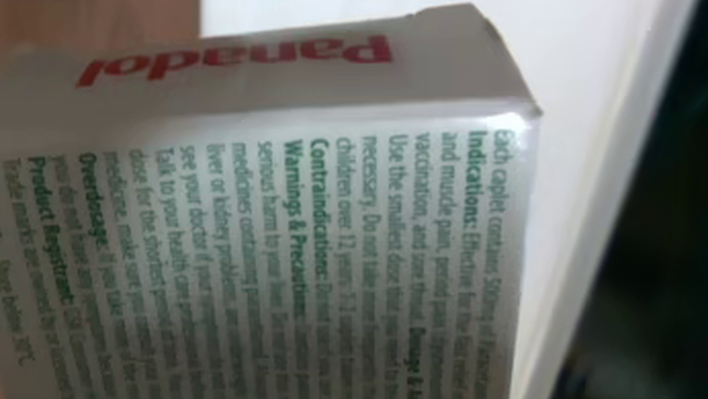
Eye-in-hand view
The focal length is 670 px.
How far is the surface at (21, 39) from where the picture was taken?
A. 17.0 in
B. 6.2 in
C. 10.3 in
A. 17.0 in
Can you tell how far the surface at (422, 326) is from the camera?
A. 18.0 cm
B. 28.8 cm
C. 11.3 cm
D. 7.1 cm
D. 7.1 cm
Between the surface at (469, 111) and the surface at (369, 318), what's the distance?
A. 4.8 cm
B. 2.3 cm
B. 2.3 cm
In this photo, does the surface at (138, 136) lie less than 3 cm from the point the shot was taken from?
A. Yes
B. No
B. No
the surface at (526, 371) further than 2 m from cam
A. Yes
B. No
B. No
